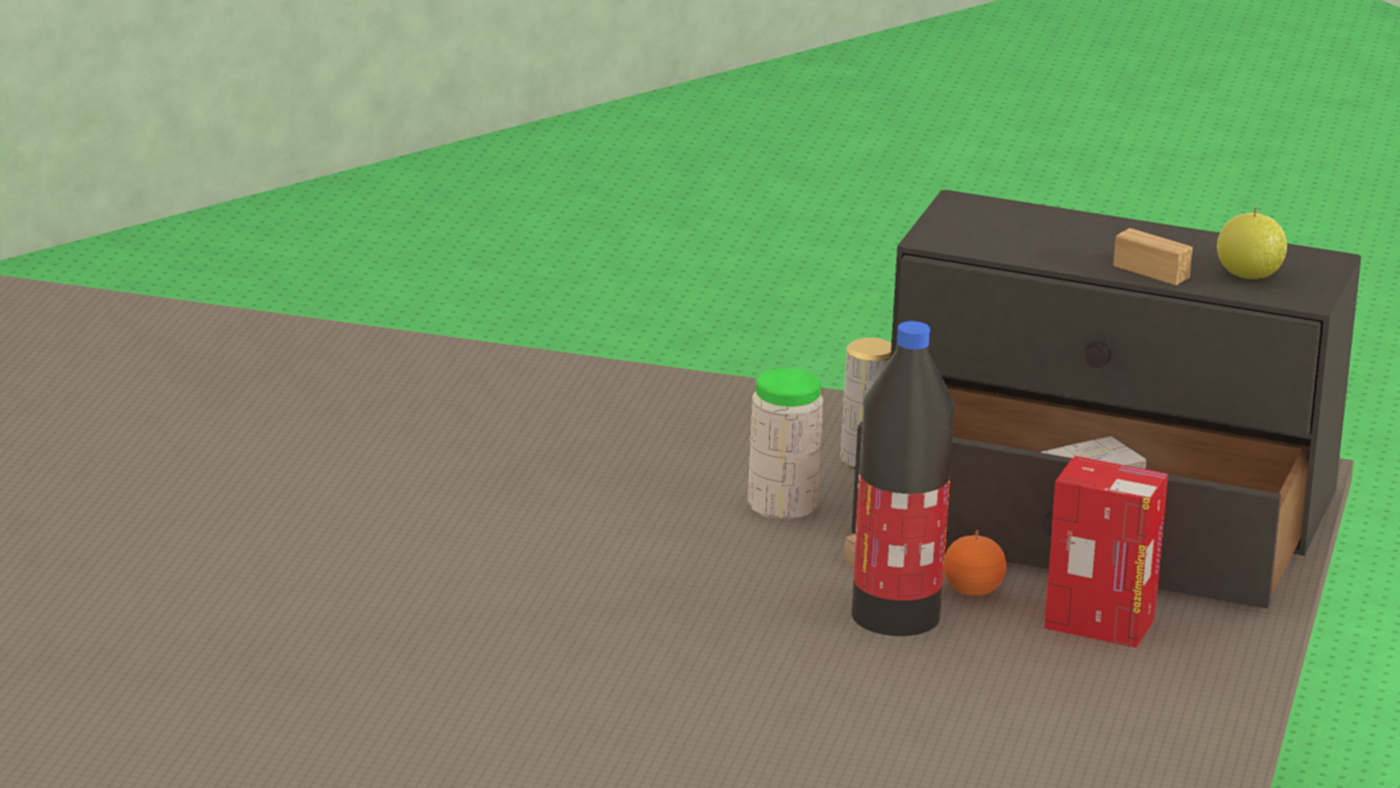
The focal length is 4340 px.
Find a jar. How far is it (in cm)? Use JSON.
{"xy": [785, 444], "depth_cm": 443.8}
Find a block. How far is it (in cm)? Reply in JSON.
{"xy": [1152, 256], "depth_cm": 440.1}
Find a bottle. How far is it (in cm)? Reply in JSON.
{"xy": [903, 492], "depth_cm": 419.1}
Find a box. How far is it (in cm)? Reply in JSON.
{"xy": [1105, 551], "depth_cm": 422.4}
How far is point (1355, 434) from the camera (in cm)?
616.5
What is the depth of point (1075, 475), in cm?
422.6
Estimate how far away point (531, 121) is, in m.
7.166
